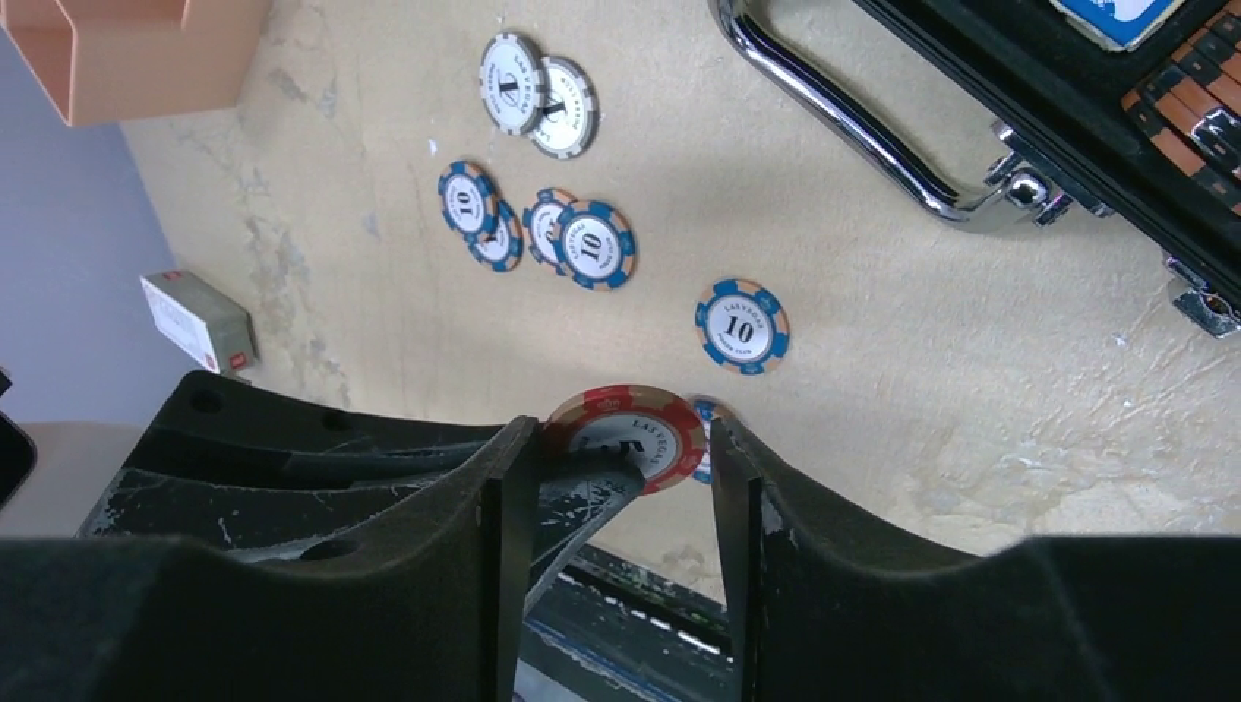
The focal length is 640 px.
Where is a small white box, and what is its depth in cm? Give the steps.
Pixel: (198, 322)
Endpoints: (142, 276), (256, 362)
Apparent size = √((256 − 142)² + (362 − 276)²) = 143 px
Real size ≈ 12.5 cm
Depth = focal length × real size ÷ apparent size = 640 × 12.5 ÷ 143 = 55.9 cm
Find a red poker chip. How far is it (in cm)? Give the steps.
Pixel: (630, 429)
Endpoints: (567, 402), (699, 463)
Apparent size = √((699 − 567)² + (463 − 402)²) = 145 px
Real size ≈ 3.6 cm
Depth = focal length × real size ÷ apparent size = 640 × 3.6 ÷ 145 = 15.9 cm
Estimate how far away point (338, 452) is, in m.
0.163
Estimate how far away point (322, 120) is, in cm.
35.9
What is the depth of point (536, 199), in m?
0.287
